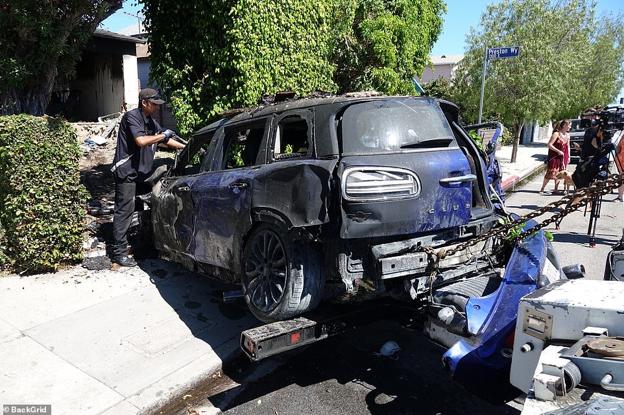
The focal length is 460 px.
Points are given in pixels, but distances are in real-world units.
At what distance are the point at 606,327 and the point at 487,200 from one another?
2032 mm

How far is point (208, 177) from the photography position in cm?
452

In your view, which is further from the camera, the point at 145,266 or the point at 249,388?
the point at 145,266

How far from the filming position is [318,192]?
3180 mm

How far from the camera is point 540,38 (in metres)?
15.8

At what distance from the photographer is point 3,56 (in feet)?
19.2

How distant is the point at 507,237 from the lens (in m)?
3.81

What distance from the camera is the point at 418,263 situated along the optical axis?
10.6 ft

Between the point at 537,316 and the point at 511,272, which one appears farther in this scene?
the point at 511,272

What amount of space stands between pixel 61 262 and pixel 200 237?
7.63 ft

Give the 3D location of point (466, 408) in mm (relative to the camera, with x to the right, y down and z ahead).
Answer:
(1110, 1445, 3309)

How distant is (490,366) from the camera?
2.71 m

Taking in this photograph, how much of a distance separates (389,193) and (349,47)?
8037mm

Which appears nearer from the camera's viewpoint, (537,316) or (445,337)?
(537,316)

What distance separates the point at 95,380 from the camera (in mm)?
3615

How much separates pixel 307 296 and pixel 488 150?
260 centimetres

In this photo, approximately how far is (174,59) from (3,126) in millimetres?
3406

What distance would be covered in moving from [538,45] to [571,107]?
1467cm

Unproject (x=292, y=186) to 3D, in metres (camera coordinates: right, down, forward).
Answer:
(-0.14, -0.15, 3.36)

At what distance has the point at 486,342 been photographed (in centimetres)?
279

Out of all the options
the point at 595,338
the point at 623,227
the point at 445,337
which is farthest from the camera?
the point at 623,227

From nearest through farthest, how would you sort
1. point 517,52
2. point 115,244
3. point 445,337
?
point 445,337
point 115,244
point 517,52

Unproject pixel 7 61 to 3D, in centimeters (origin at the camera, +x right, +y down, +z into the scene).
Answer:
(-389, -187, 588)
